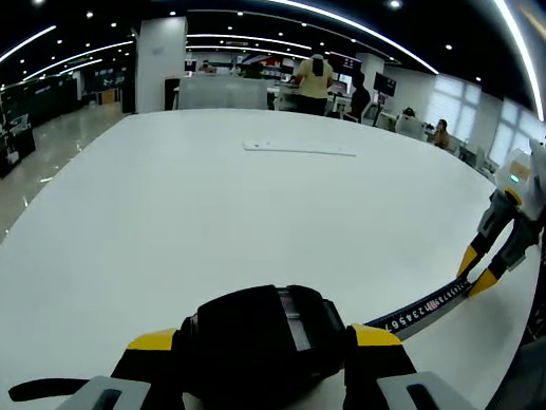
- checking depth order, the hard case seen at column 249, row 362 or the spot at column 381, row 197 nearer the camera?
- The hard case seen at column 249, row 362
- Say how far the spot at column 415, row 239 is from the hard case seen at column 249, row 362.
- 0.301 m
- Tell me how far it is between the spot at column 91, row 261 and the spot at column 353, row 275.
- 0.277 m
- depth of the spot at column 353, row 275
- 0.210 m
- Please tell me the depth of the spot at column 243, row 87 as seen from the camera.
- 1.058 m
- Please report the distance between the lens and the spot at column 418, row 113.
- 5.151 m
- the depth at the spot at column 351, row 205?
- 0.330 m
- Tell which is farther away: the spot at column 91, row 261 or the spot at column 415, row 239.
- The spot at column 415, row 239
